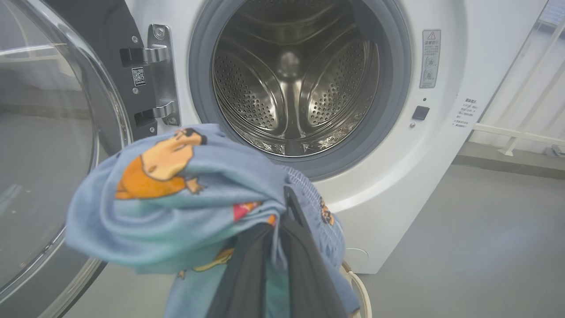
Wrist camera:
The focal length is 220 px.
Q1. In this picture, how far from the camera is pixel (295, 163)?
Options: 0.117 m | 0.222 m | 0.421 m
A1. 0.421 m

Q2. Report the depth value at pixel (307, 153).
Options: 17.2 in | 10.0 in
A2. 17.2 in

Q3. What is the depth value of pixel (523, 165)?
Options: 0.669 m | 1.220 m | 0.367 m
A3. 1.220 m

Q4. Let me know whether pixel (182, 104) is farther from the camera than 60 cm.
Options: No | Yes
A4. No

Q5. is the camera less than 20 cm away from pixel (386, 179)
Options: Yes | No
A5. No

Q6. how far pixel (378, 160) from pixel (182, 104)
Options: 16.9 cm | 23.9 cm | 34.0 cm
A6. 34.0 cm

